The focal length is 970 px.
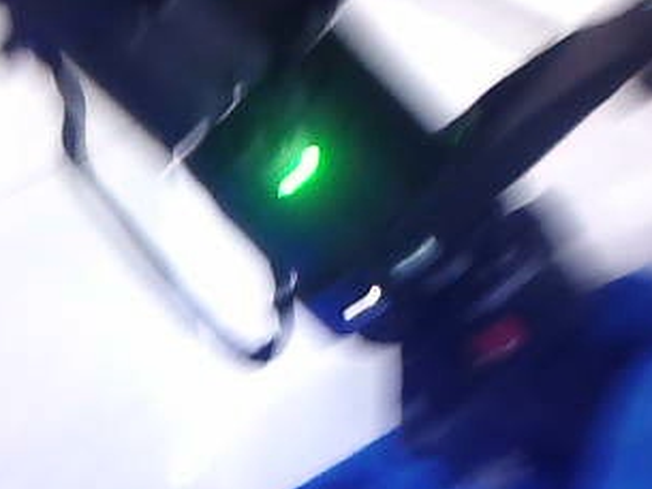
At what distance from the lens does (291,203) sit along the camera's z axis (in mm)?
222

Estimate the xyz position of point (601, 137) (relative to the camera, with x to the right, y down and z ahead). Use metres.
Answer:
(0.093, -0.036, 0.321)

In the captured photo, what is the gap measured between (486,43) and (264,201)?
0.16 m

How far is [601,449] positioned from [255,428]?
0.455ft

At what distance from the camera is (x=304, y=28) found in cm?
21.9

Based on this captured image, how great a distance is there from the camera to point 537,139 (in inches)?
8.53

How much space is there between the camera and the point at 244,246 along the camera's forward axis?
0.24 metres

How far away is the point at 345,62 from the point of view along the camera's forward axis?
0.739 ft

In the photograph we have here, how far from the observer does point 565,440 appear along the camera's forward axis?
0.828 feet

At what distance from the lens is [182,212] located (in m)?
0.39

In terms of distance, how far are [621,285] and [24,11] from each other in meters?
0.19

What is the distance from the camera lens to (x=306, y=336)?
1.130ft

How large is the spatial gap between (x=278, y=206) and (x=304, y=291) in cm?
2.3

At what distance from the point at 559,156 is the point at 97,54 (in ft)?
0.58

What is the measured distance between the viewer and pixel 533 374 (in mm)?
243

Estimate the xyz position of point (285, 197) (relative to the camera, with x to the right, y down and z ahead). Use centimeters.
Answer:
(-0.9, -1.1, 22.2)

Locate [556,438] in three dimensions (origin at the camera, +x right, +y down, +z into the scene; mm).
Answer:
(59, 50, 253)
